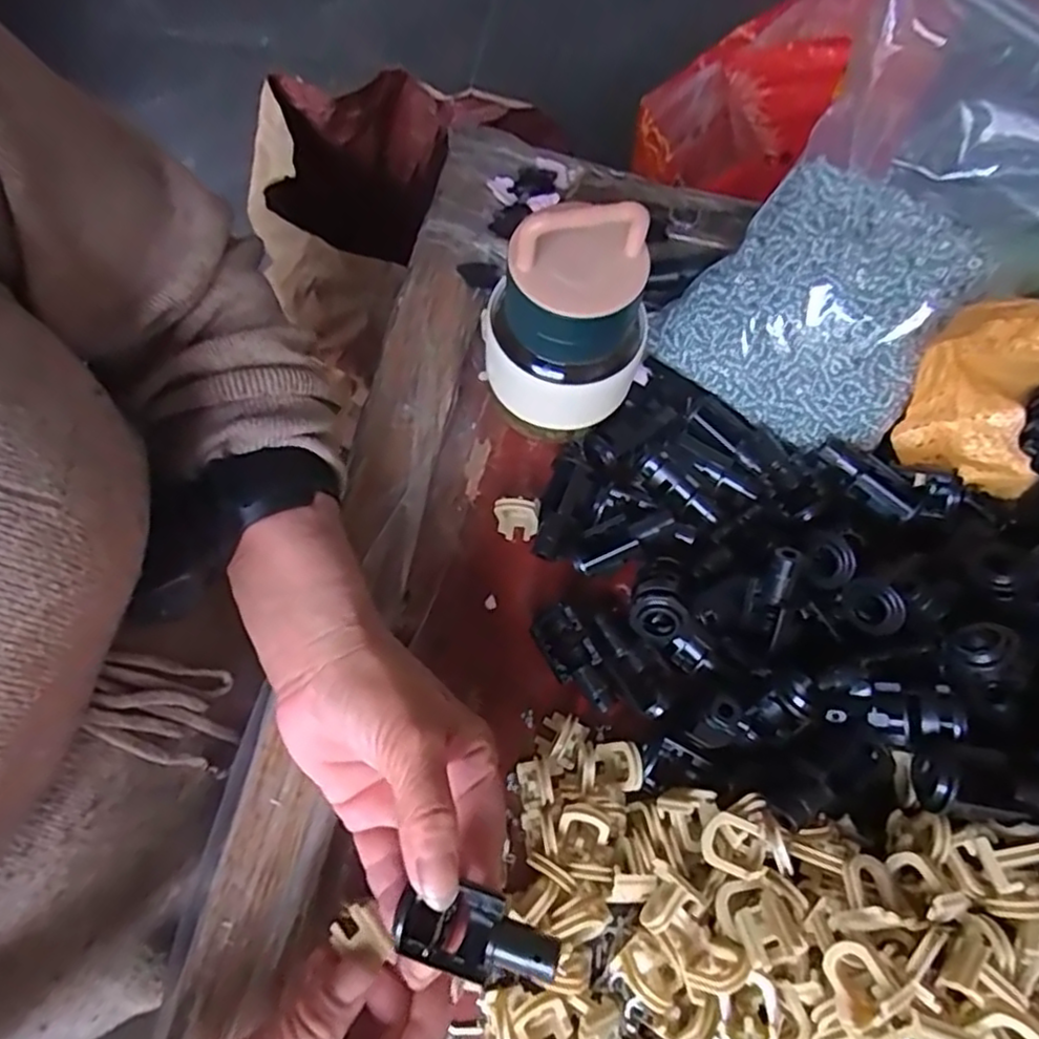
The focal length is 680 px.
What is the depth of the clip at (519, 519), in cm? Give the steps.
Endpoints: (492, 509), (539, 509)
True span ≈ 2.4 cm
Span in pixels = 539 - 492 = 47 px
Depth = focal length × true span / span in pixels = 680 × 2.4 / 47 = 34.7 cm
